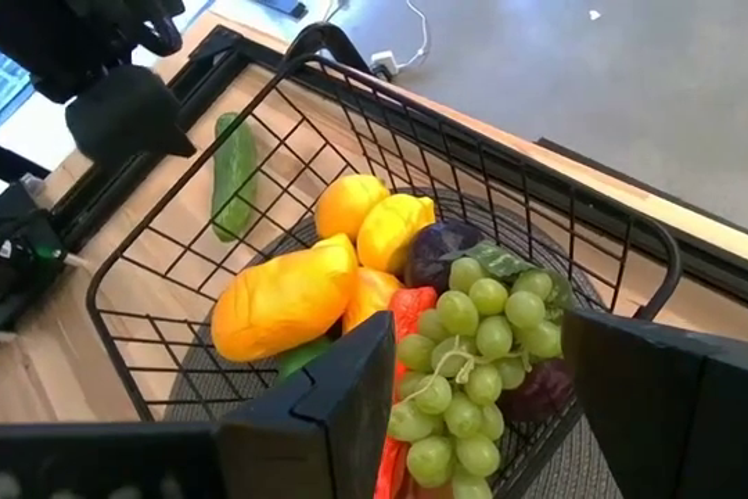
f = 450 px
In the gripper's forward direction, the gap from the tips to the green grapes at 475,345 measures 0.093 m.
